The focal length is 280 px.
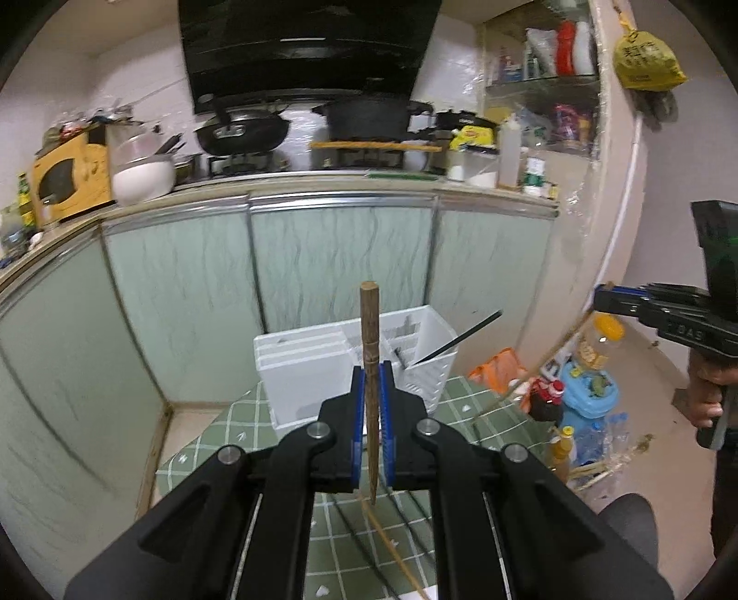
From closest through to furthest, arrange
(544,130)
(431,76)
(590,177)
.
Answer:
(590,177), (544,130), (431,76)

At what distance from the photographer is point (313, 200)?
0.60m

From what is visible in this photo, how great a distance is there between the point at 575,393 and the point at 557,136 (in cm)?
87.5

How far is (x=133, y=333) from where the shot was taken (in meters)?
0.64

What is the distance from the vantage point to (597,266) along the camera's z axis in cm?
65.5

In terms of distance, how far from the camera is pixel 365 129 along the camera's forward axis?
72.9 cm

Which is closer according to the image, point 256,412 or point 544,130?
point 256,412

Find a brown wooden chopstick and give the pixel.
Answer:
(370, 351)

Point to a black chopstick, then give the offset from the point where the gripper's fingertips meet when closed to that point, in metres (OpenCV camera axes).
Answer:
(474,329), offset (0.128, -0.007, 0.193)

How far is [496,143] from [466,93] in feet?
1.37

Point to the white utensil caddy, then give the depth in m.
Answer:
(300, 369), 0.295 m

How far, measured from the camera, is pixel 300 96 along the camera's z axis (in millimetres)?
871

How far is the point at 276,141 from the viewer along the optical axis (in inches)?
29.42

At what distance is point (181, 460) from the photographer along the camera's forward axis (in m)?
0.32

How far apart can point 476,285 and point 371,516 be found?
67.6 centimetres

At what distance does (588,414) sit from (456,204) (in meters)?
0.77

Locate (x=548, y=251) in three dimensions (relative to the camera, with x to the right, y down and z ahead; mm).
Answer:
(593, -180, 791)

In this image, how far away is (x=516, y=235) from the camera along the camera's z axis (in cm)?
73.7

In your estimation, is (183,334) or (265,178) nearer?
(265,178)

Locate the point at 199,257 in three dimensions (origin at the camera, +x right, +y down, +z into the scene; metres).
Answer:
(-0.411, -0.119, 0.598)
